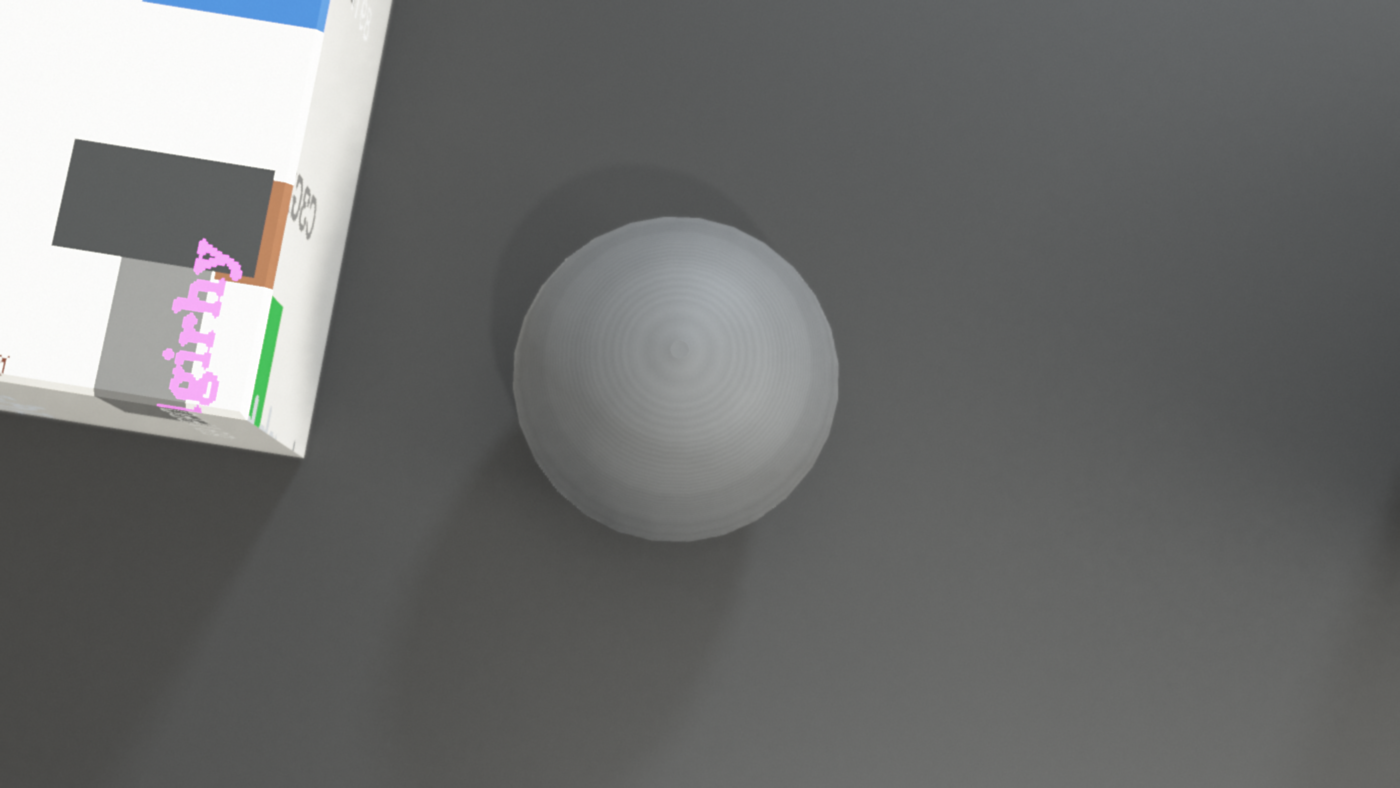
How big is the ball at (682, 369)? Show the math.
Physical size ≈ 3.8 cm
Edges: (570, 501), (780, 256)
Size in pixels = sqrt((780 - 570)^2 + (501 - 256)^2) = 323 px
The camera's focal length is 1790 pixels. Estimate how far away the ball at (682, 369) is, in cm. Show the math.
Depth = focal length * physical size / size in pixels = 1790 * 3.8 / 323 = 21.1 cm
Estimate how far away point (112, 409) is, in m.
0.213
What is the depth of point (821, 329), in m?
0.213
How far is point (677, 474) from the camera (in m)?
0.204
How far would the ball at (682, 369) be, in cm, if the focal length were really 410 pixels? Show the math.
Depth = focal length * physical size / size in pixels = 410 * 3.8 / 323 = 4.8 cm
